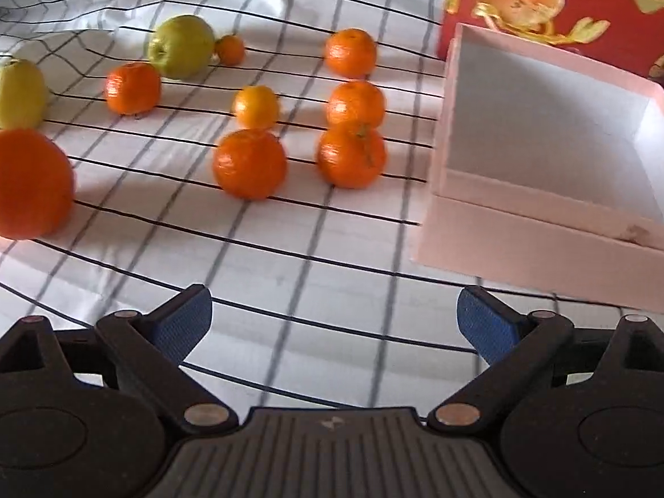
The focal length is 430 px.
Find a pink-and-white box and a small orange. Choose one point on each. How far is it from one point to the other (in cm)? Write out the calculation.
Pink-and-white box: at (570, 179), depth ≈ 28.3 cm
Small orange: at (249, 158), depth ≈ 23.7 cm
Difference across the image ≈ 22.5 cm
Depth difference = 28.3 - 23.7 = 4.6 cm
Distance = √(difference across the image² + depth difference²) = √(22.5² + 4.6²) = 23.0 cm
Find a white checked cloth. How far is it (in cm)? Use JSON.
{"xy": [326, 313], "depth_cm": 20.4}
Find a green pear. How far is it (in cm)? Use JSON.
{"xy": [180, 50], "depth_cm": 33.0}
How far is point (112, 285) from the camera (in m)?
0.206
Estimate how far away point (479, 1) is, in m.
0.344
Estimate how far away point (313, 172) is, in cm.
27.9
